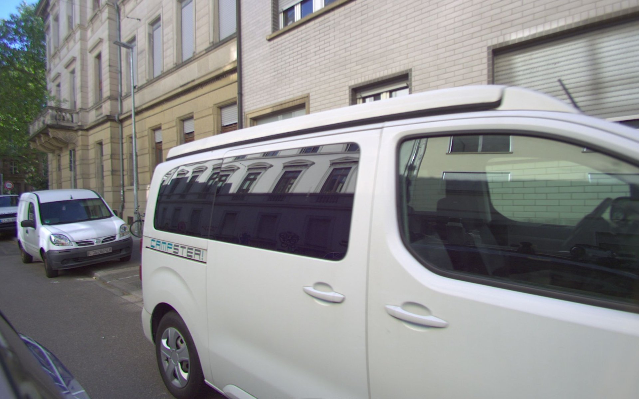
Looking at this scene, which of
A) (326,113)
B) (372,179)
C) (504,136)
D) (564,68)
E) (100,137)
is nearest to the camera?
(564,68)

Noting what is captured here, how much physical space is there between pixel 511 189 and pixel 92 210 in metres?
10.5

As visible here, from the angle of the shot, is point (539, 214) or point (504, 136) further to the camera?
point (504, 136)

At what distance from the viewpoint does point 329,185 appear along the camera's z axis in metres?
1.61

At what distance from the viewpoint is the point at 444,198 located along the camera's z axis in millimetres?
1283

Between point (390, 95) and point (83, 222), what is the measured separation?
7998 mm

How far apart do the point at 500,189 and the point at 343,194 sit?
21.5 inches

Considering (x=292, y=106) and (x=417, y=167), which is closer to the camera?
(x=417, y=167)

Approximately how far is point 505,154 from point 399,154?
400mm

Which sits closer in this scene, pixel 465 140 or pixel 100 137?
pixel 465 140

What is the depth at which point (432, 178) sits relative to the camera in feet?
4.36

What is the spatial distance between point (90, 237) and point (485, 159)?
775 centimetres

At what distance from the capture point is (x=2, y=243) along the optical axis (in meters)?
13.2

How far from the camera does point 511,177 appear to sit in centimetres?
121

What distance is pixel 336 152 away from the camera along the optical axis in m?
1.38

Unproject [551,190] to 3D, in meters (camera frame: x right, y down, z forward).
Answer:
(0.75, -0.03, 1.05)

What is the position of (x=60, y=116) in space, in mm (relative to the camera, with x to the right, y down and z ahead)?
(-12112, -3814, 15852)

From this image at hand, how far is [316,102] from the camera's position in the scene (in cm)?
157

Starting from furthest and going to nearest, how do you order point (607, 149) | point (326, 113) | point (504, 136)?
point (326, 113)
point (504, 136)
point (607, 149)

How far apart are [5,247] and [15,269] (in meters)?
6.13

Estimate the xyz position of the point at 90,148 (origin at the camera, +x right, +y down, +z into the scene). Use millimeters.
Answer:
(-10699, -2314, 15818)

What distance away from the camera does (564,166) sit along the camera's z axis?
41.6 inches

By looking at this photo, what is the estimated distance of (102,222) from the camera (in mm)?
7399
